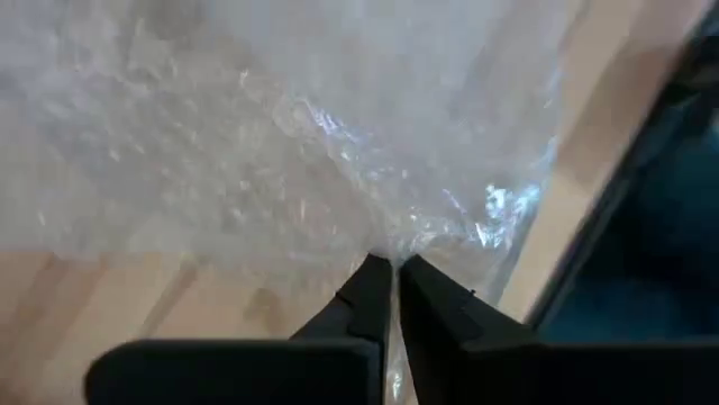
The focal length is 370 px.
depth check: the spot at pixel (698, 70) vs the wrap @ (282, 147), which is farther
The spot at pixel (698, 70).
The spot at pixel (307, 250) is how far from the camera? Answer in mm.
230 mm.
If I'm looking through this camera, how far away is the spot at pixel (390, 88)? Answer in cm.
23.6 cm.
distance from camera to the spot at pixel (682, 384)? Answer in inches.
1.4 in.
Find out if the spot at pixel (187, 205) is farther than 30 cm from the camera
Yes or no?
No.
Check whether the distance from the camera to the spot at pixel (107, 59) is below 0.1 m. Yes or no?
No.
